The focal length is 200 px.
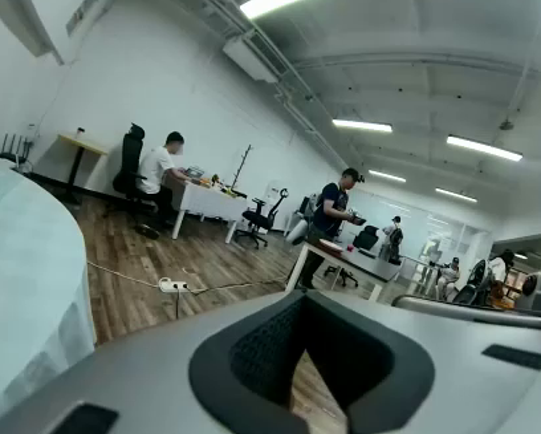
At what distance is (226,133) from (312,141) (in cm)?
250.8

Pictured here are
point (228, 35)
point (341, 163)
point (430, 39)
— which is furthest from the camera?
point (341, 163)

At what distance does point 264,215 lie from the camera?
394.3 centimetres

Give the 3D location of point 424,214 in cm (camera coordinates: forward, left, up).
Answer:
(447.4, -414.5, -1.5)

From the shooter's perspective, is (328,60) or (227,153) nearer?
(328,60)

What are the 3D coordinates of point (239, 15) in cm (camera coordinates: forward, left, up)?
(211.4, 58.3, 287.6)

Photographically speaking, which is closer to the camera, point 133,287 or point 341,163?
point 133,287

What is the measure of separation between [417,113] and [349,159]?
264.8 centimetres

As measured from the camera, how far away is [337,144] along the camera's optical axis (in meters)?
5.064

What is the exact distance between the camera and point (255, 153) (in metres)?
4.021

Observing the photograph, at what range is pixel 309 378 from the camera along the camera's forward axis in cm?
124.8

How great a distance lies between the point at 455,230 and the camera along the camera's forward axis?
4.030 m

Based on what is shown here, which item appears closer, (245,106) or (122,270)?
(122,270)

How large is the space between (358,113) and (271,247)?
11.851 ft

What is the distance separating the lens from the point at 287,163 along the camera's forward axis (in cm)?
468.4

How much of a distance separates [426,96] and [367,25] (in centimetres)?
169.6

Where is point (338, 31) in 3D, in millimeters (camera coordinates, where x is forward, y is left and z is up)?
(2022, -868, 2611)

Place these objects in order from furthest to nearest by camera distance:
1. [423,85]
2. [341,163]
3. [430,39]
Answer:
1. [341,163]
2. [423,85]
3. [430,39]

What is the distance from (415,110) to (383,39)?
179.7 cm

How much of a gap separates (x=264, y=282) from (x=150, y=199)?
5.762 feet

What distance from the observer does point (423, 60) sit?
1696mm

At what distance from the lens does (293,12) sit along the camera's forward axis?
6.482 feet

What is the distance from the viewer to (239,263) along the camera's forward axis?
105.17 inches
